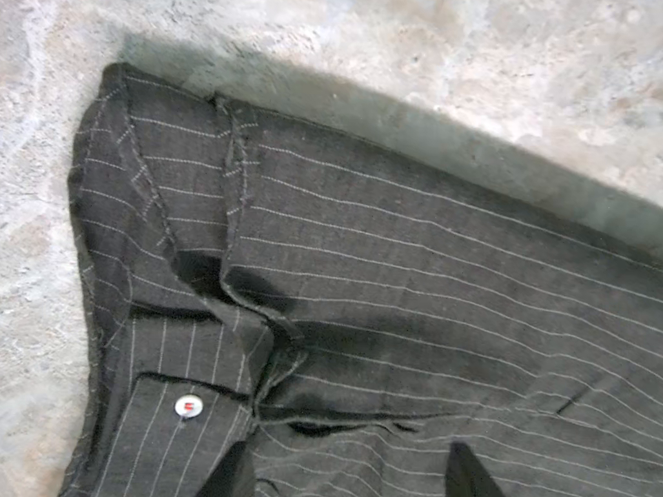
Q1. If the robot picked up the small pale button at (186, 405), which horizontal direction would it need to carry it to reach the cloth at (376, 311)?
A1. Right

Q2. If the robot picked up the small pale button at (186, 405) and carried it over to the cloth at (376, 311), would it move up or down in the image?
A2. Up

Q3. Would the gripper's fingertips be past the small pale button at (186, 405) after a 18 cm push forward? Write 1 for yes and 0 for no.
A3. 1

